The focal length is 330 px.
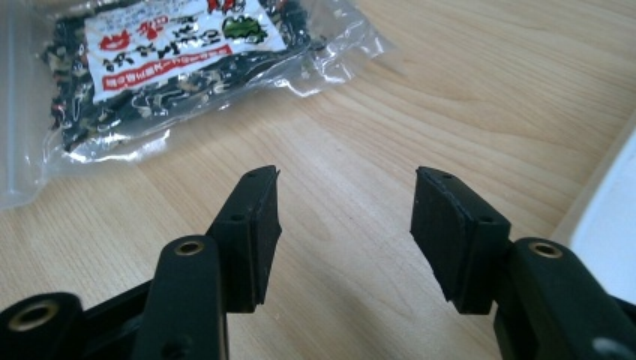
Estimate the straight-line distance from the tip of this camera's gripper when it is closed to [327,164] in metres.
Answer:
0.064

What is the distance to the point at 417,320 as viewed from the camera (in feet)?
0.437

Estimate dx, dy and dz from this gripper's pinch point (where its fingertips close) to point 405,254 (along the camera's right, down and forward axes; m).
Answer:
(0.031, 0.027, 0.036)

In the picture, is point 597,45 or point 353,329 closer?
point 353,329

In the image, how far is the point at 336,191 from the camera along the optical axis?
16.6 cm

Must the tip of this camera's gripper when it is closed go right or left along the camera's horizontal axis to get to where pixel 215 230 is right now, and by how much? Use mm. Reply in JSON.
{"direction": "left", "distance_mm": 32}

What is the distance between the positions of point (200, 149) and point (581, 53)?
25.8 cm

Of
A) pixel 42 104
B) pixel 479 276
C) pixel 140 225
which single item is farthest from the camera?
pixel 42 104

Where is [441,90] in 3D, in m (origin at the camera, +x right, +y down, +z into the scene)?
(0.078, -0.056, 0.204)

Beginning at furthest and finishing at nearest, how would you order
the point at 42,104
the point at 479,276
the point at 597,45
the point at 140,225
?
the point at 597,45 → the point at 42,104 → the point at 140,225 → the point at 479,276

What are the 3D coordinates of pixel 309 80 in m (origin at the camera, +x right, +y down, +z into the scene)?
(-0.005, -0.064, 0.210)

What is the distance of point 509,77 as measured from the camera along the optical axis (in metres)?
0.209

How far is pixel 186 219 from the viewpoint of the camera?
0.158 meters

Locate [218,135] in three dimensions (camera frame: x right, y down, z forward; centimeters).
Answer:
(-5.7, -2.5, 18.6)

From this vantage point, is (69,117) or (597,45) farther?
(597,45)

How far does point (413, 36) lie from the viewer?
233 mm

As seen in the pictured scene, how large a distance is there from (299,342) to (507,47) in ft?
0.761

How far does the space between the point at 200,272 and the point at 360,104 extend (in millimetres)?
158

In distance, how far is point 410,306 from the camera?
13.6cm

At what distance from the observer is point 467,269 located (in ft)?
0.248

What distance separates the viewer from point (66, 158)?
0.588 feet

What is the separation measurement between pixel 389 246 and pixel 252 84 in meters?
0.117

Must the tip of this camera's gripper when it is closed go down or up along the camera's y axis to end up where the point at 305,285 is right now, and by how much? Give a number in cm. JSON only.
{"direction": "down", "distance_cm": 3.9}

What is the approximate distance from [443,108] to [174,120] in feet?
0.512

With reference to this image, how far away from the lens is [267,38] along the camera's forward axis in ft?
0.682

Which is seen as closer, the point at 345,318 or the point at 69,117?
the point at 345,318
